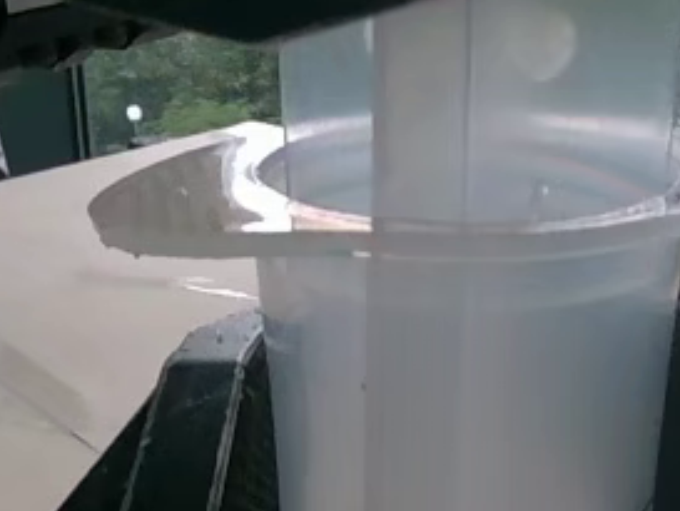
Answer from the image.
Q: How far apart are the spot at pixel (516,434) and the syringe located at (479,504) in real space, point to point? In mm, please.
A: approximately 7 mm
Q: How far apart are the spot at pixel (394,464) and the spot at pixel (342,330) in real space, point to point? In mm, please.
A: approximately 11 mm
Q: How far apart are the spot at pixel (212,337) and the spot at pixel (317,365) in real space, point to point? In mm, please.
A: approximately 15 mm
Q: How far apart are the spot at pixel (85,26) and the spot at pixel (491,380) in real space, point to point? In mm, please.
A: approximately 63 mm
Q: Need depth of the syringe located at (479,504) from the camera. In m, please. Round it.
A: approximately 0.08 m
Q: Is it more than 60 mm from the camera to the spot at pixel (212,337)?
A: yes
